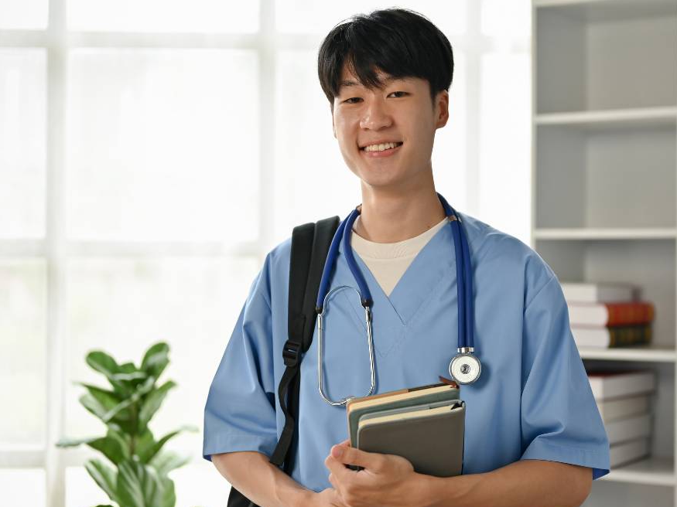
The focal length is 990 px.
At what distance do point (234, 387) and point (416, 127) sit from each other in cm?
52

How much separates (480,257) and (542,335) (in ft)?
0.53

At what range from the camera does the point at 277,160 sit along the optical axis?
3.51 metres

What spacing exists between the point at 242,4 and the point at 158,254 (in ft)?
3.08

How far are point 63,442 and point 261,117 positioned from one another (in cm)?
129

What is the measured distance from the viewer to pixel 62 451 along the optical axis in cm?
355

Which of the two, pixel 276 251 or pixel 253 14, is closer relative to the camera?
pixel 276 251

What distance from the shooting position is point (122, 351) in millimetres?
3565

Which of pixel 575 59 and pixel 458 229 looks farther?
pixel 575 59

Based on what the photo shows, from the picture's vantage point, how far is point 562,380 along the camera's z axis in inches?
56.8

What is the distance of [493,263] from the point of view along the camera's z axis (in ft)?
5.02

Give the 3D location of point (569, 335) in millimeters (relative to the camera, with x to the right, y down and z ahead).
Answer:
(349, 123, 1476)

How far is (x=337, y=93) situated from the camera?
1.53 metres

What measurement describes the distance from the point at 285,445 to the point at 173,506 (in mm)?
1650

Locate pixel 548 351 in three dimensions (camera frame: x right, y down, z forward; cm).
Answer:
(31, 15, 146)

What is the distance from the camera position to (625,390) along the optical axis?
9.31 feet

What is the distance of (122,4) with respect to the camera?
3545 millimetres

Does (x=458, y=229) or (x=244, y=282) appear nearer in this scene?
(x=458, y=229)

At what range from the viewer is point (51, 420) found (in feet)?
11.6

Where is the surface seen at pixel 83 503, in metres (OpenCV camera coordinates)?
(-0.91, 0.89, 3.56)

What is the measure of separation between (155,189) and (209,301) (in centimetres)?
44
